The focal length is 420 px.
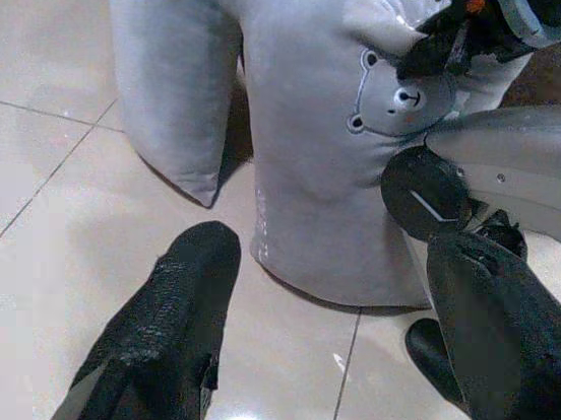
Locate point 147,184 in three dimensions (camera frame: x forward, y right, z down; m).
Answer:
(0.723, -0.226, -0.044)

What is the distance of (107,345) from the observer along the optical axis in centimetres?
6.2

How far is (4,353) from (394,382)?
1.743 ft

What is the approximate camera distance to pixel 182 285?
0.071m

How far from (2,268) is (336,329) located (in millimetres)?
514

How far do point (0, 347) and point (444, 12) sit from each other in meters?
0.661

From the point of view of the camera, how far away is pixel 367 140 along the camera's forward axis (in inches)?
14.38

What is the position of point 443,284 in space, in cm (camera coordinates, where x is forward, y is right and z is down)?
(9.3, 3.7, 1.7)

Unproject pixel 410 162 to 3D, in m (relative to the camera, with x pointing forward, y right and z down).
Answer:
(0.343, 0.109, -0.039)

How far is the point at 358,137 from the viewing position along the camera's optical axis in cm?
36.7

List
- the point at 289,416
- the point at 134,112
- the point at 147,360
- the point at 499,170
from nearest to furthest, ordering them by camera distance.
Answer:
the point at 147,360 < the point at 499,170 < the point at 289,416 < the point at 134,112

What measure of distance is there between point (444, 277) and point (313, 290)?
504 millimetres

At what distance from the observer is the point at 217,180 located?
716 millimetres

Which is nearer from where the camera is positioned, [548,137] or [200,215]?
[548,137]

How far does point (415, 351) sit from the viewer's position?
0.576 metres

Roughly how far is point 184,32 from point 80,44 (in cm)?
56.9

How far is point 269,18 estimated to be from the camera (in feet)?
1.205

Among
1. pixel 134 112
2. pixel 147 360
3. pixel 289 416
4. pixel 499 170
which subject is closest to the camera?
pixel 147 360

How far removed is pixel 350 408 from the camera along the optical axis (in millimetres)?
546

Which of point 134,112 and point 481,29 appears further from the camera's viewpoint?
point 134,112

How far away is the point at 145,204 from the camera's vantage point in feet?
2.298

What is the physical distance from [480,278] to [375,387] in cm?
54.4

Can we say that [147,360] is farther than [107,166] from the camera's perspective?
No
